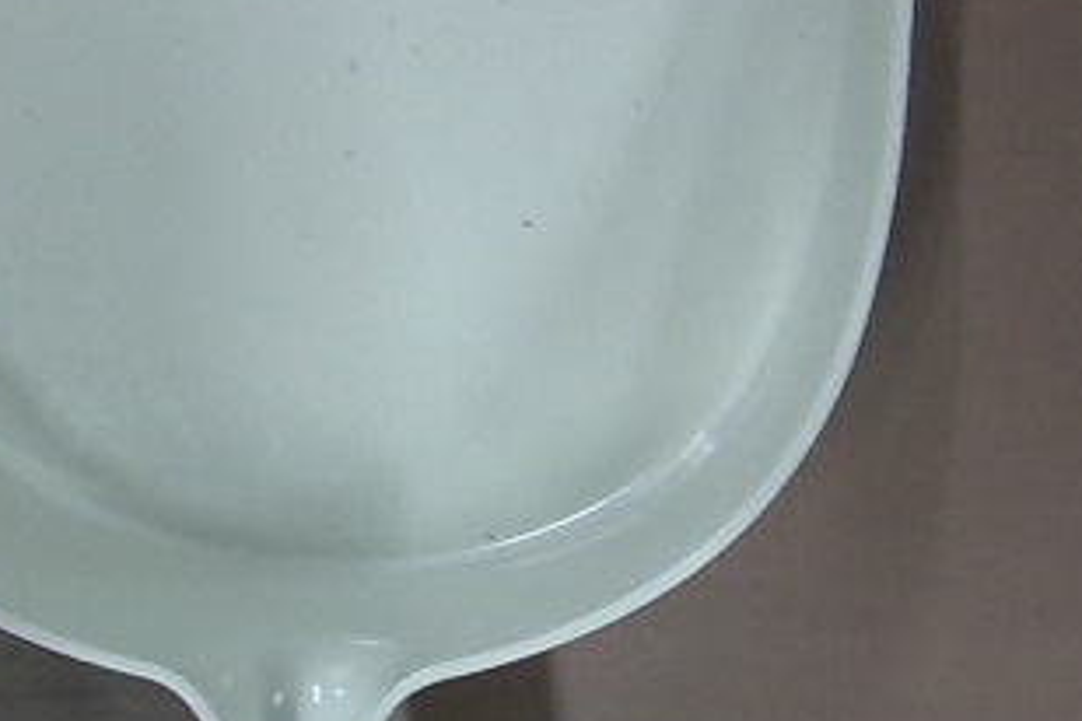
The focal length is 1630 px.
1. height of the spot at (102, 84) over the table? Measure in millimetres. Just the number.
0
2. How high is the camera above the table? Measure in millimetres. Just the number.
355
